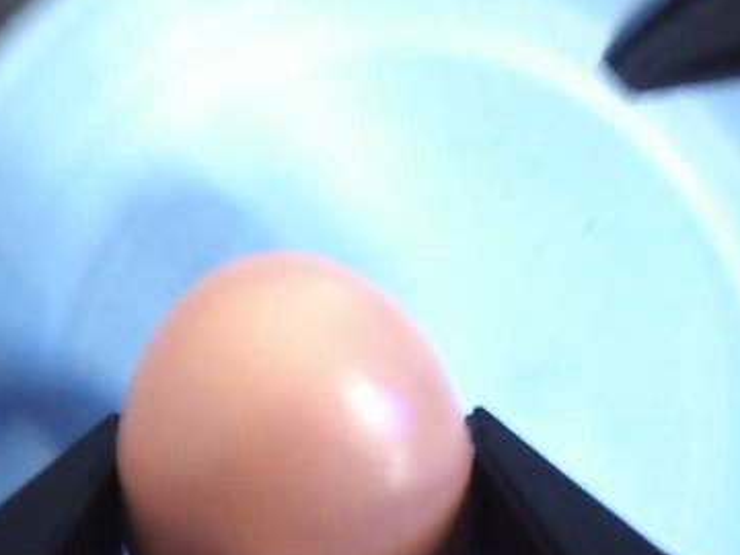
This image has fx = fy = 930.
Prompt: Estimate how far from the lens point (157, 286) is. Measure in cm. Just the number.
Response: 17.7

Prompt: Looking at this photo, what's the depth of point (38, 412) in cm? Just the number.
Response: 15.9

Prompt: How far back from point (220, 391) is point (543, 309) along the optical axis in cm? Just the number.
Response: 11.2

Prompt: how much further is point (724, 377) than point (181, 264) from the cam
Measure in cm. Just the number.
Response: 3.1

